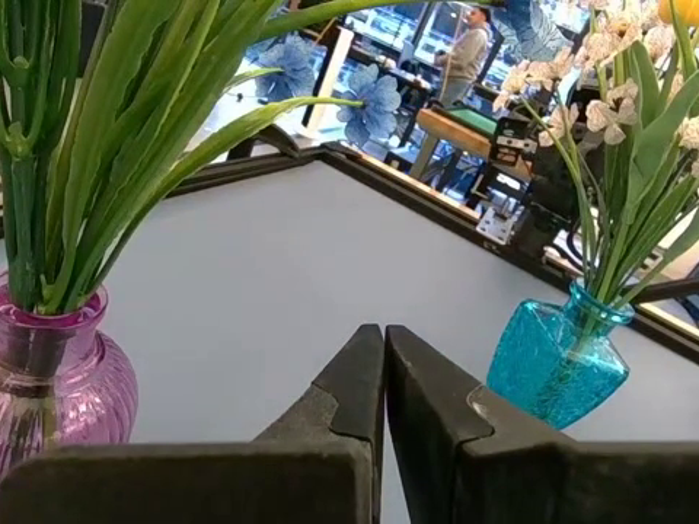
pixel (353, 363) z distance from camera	8.4 cm.
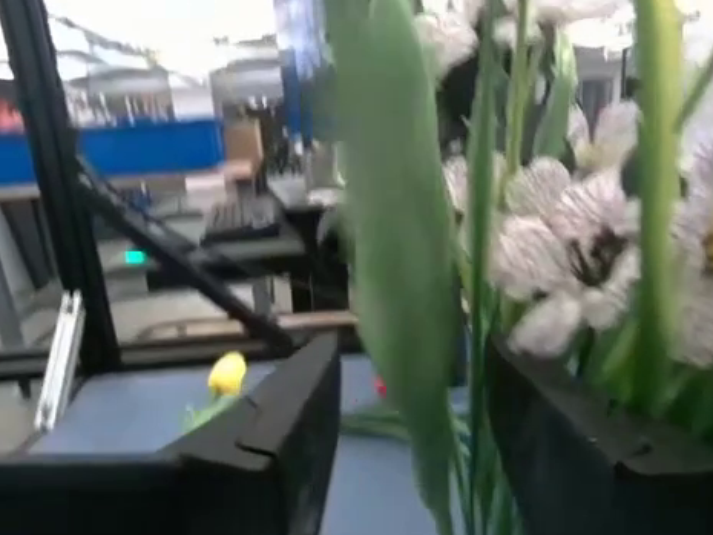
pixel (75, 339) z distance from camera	56.8 cm.
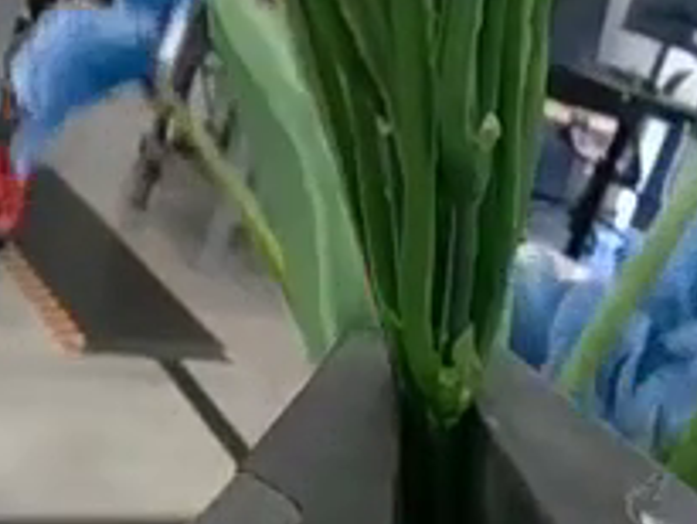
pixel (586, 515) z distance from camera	7.0 cm.
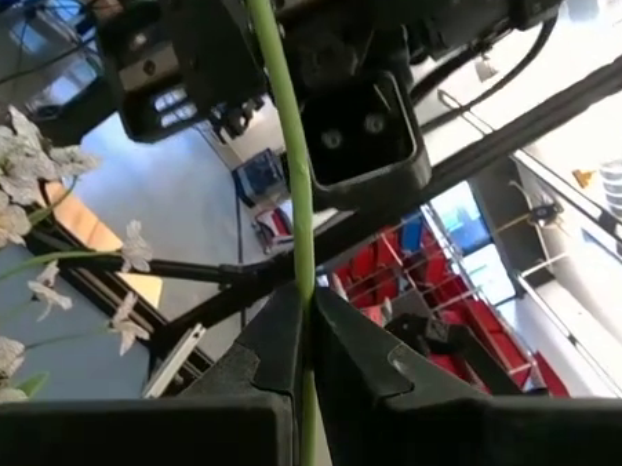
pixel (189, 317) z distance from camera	74.3 cm.
